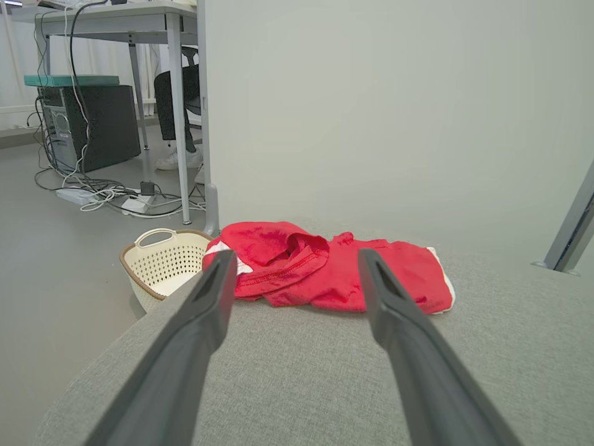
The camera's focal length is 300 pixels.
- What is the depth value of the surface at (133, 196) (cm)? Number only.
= 142.8
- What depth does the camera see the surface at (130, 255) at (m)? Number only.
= 0.843
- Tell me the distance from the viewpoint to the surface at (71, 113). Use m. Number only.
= 1.427
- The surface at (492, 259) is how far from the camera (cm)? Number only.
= 42.8
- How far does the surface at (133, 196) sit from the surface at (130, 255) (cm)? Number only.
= 69.0
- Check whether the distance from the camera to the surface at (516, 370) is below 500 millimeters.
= Yes
